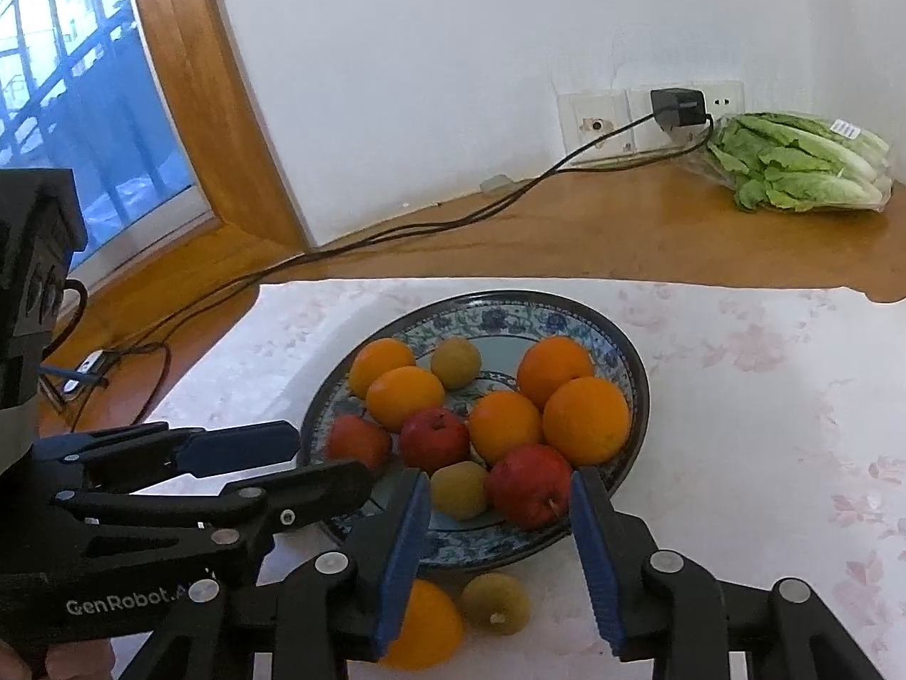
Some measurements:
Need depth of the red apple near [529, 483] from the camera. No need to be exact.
About 15 cm from the camera.
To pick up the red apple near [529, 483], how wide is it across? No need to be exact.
I'd estimate 3 cm.
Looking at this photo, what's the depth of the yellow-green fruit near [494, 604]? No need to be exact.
Somewhere near 13 cm.
